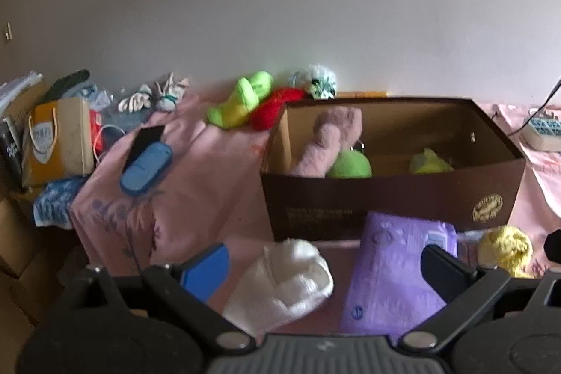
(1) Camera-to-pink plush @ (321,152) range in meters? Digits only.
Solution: 0.365
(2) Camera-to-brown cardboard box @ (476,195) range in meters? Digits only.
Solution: 0.347
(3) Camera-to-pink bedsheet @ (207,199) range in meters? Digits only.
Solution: 0.501
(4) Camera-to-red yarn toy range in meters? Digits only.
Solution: 0.663
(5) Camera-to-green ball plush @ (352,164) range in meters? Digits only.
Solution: 0.412
